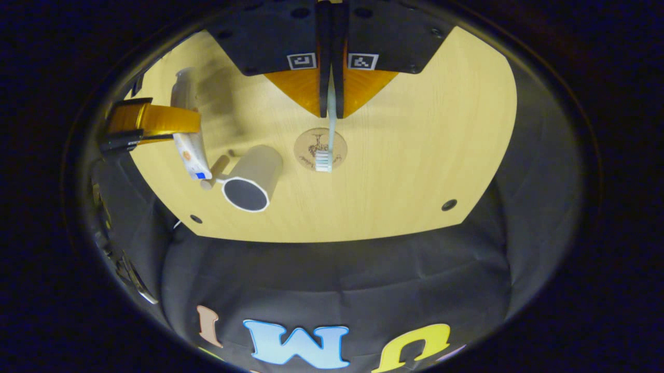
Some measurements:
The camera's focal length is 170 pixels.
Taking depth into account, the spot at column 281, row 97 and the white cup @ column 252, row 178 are one hundred thirty-eight millimetres apart.
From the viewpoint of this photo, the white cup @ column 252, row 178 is one hundred ninety-three millimetres away.
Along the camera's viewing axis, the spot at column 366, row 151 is two hundred seventy-two millimetres out.
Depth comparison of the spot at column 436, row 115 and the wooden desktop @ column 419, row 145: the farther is the wooden desktop @ column 419, row 145.
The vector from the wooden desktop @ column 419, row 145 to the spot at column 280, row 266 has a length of six hundred fifteen millimetres.
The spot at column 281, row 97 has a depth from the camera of one hundred ninety-eight millimetres.
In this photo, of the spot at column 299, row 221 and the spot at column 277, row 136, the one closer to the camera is the spot at column 277, row 136.
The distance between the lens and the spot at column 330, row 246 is five hundred seventy-nine millimetres.
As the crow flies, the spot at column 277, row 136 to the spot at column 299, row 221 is two hundred sixty-two millimetres.
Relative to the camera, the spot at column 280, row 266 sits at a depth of five hundred twenty-three millimetres.
